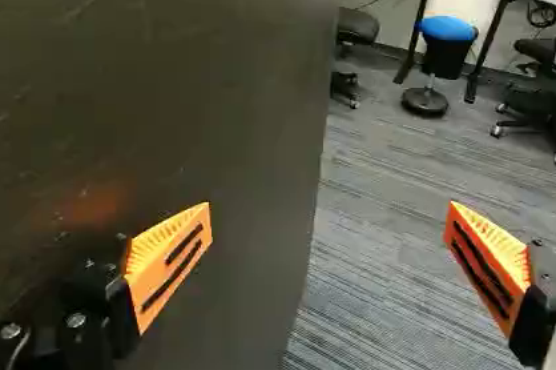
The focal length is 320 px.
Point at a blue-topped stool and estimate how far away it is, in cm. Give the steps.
Position in the image: (447, 35)
Opposite edges: (415, 113), (453, 18)
Apparent span = sqrt((453 - 415)^2 + (113 - 18)^2) = 102 px
True span ≈ 60.4 cm
Distance = focal length * true span / apparent span = 320 * 60.4 / 102 = 189.5 cm
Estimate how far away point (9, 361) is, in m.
0.09
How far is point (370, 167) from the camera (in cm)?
162.8
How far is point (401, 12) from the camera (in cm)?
281.3
